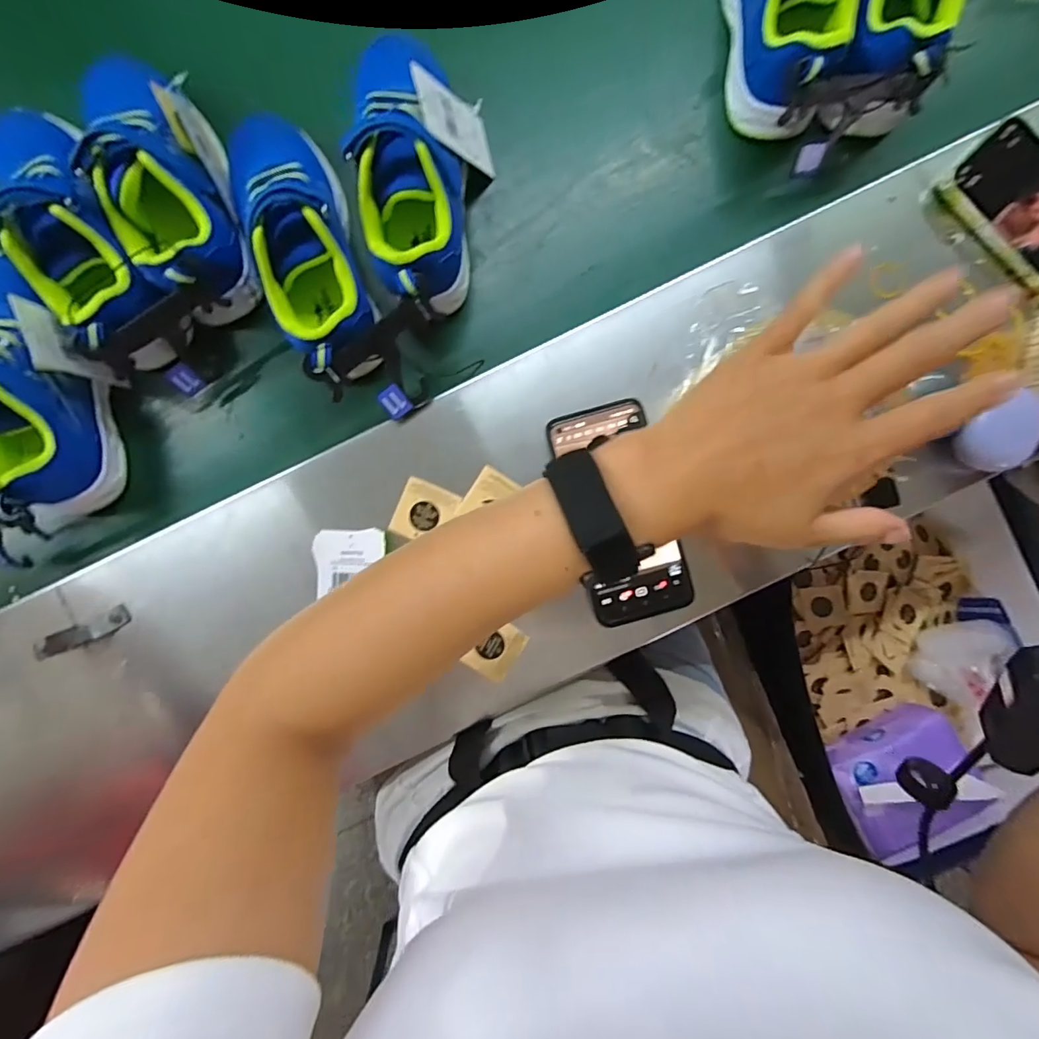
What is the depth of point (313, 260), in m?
0.326
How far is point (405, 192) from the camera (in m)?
0.330
